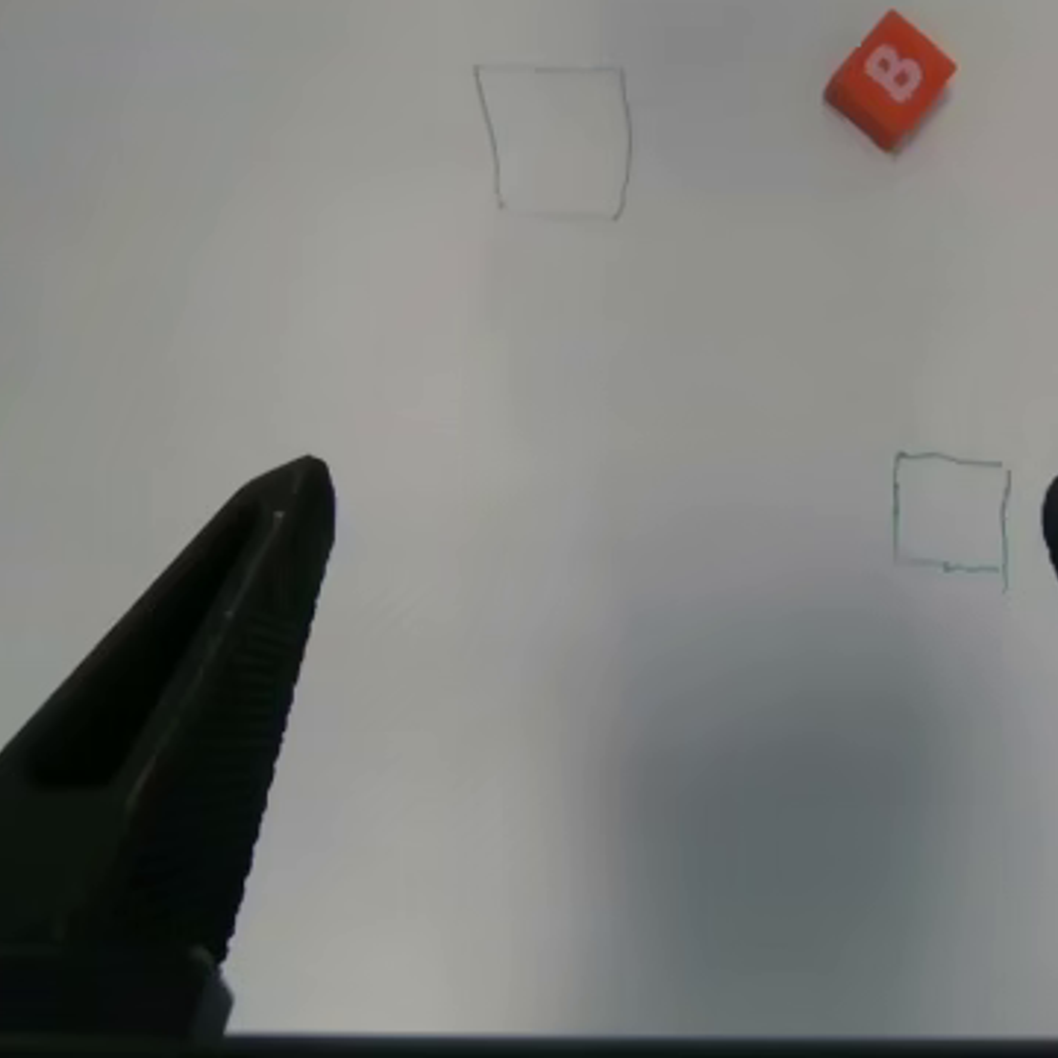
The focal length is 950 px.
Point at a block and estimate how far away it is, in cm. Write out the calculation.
Position in the image: (891, 77)
Edge pixels: (856, 52), (926, 110)
Size in the image = sqrt((926 - 856)^2 + (110 - 52)^2) = 91 px
Physical size: about 2.9 cm
Depth = focal length * physical size / size in the image = 950 * 2.9 / 91 = 30.3 cm
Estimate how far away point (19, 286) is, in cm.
30.8
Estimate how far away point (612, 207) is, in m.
0.316
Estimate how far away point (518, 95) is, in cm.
31.4
